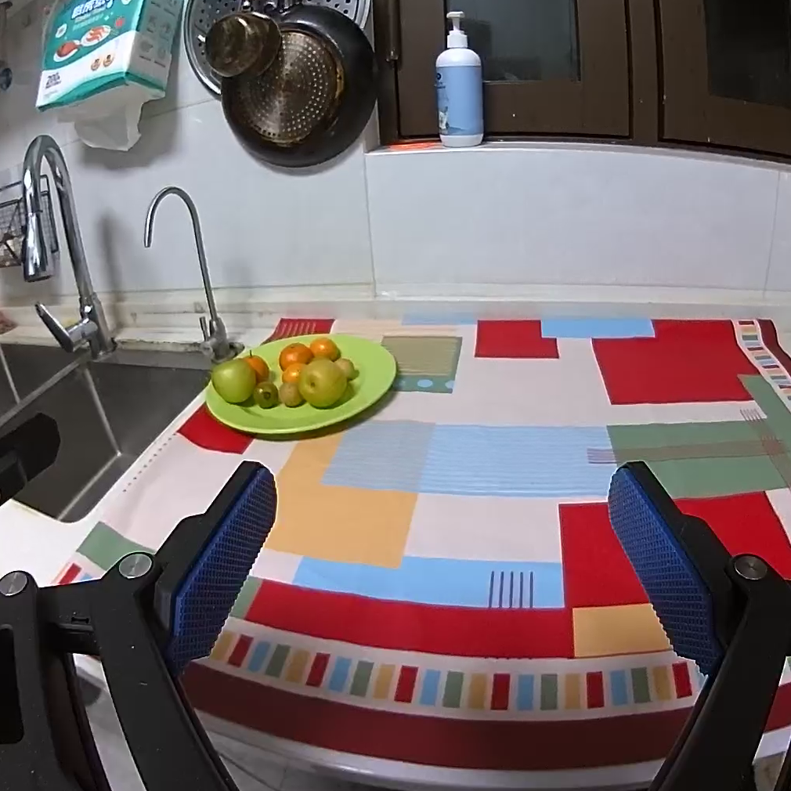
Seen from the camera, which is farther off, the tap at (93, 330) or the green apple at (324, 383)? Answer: The tap
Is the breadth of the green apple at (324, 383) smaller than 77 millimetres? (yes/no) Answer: Yes
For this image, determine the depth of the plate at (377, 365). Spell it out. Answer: Five hundred fifty-four millimetres
